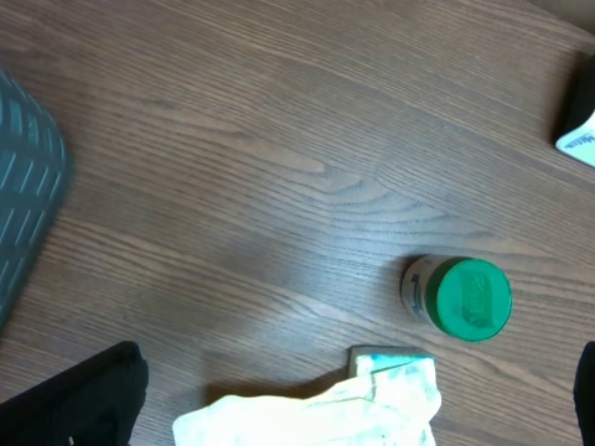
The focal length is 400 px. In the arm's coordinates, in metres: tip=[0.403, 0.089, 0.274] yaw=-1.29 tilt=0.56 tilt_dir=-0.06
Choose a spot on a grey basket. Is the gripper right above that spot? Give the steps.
Grey basket: pixel (6, 154)
Where the gripper would land: (278, 281)
Offset right in the image ≈ -0.158 m
Offset up in the image ≈ 0.080 m
Image right, in the arm's axes = (cos(yaw), sin(yaw)) = (cos(-1.29), sin(-1.29)) = (0.277, -0.961)
Image up, in the arm's axes = (-sin(yaw), cos(yaw)) = (0.961, 0.277)
Move = offset right × image right + offset up × image up = -0.158 × (0.277, -0.961) + 0.080 × (0.961, 0.277) = (0.033, 0.174) m
Target = tip + move = (0.403, 0.089) + (0.033, 0.174) = (0.436, 0.263) m
Length of the move = √(0.033² + 0.174²) = 0.177 m
Lined up (within 0.02 m)? 0.177 ≥ 0.02, so no
